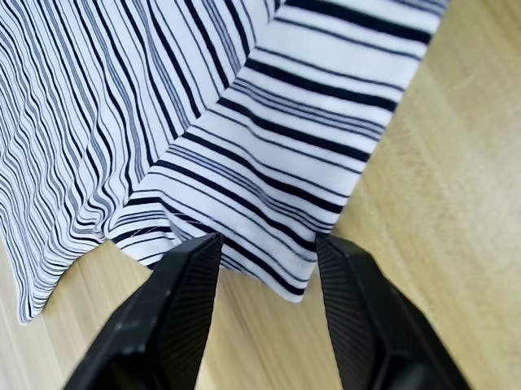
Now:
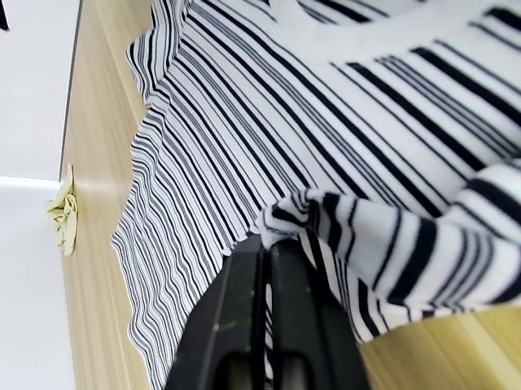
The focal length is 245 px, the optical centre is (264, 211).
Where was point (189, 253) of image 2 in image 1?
[40, 92]
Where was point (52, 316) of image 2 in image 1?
out of view
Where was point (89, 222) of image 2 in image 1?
out of view
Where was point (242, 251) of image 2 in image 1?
on the gripper
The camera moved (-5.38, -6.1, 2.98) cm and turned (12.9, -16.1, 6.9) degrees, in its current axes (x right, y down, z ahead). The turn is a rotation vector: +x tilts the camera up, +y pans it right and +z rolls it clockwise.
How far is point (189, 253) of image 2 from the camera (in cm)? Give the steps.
Same point in image 1: (40, 92)
Lens distortion: small
With the camera's turn undone = (40, 92) rotated by (-12.9, 16.1, -6.9) degrees = (145, 186)
Parallax in y = 186 - 253 = -67 px
Pixels from centre = 186 - 211 = -25 px
Depth = (focal length * move down - pixels from centre * move ahead) / parallax = (245 * (-6.1) - (-25) * 2.98) / (-67) = (-1494.5 - (-74.5)) / (-67) = -1420 / (-67) = 21.2 cm
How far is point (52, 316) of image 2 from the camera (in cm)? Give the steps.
Same point in image 1: out of view, so can't triangulate
Estimated depth ~ 64.8 cm
